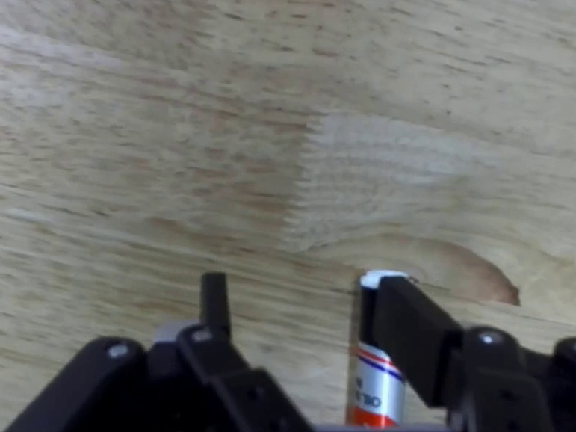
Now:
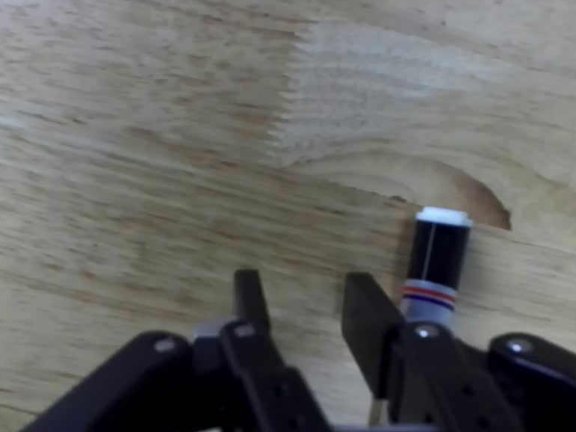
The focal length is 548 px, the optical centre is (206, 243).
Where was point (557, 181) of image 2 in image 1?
[563, 258]
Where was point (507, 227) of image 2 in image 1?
[516, 303]
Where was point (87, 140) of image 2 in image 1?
[111, 232]
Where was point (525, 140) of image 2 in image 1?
[531, 221]
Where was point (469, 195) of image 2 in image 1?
[479, 274]
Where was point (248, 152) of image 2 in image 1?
[265, 239]
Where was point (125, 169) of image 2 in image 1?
[148, 257]
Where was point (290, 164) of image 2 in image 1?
[306, 249]
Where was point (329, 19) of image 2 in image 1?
[339, 112]
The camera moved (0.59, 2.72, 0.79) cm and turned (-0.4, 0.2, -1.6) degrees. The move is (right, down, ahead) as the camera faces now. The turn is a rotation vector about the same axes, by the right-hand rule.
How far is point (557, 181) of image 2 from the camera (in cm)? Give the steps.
Same point in image 1: (563, 258)
Lens distortion: small
With the camera's turn undone = (563, 258) rotated by (0.4, -0.2, 1.6) degrees = (560, 264)
Shift in y = 264 − 181 = 83 px
Pixels from centre = 264 − 243 = 21 px
Depth = (focal length × move down − pixels from centre × move ahead) / shift = (548 × 2.72 − 21 × 0.79) / 83 = (1490.56 − 16.59) / 83 = 1473.97 / 83 = 17.8 cm
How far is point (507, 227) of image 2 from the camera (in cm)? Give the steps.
Same point in image 1: (516, 303)
Lens distortion: small
With the camera's turn undone = (516, 303) rotated by (0.4, -0.2, 1.6) degrees = (511, 308)
Shift in y = 308 − 227 = 81 px
Pixels from centre = 308 − 243 = 65 px
Depth = (focal length × move down − pixels from centre × move ahead) / shift = (548 × 2.72 − 65 × 0.79) / 81 = (1490.56 − 51.35) / 81 = 1439.21 / 81 = 17.8 cm
